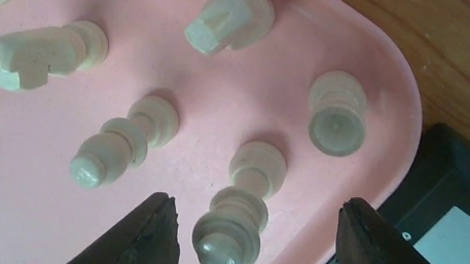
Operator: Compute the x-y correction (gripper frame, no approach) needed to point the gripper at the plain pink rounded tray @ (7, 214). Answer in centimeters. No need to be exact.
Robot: left by 10 cm, then down by 5 cm
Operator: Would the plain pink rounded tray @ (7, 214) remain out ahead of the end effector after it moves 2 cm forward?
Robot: yep
